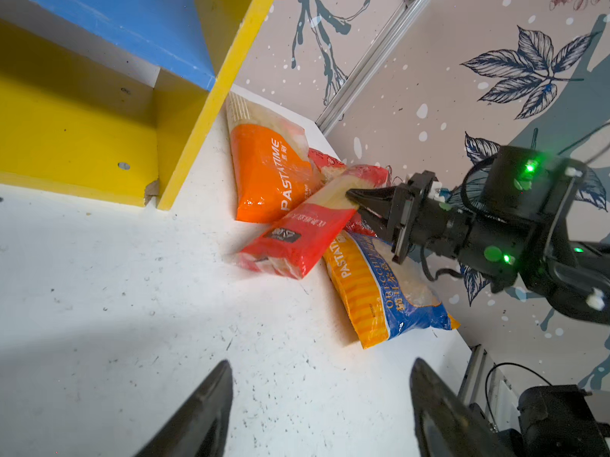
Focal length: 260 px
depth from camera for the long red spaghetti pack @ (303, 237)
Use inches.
10.8 in.

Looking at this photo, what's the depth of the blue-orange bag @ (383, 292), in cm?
34.9 cm.

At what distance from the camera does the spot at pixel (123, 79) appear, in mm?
337 mm.

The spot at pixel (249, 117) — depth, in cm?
42.0 cm.

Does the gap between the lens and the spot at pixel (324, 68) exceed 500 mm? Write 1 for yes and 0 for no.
1

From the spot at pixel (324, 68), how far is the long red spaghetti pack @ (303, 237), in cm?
61.3 cm.

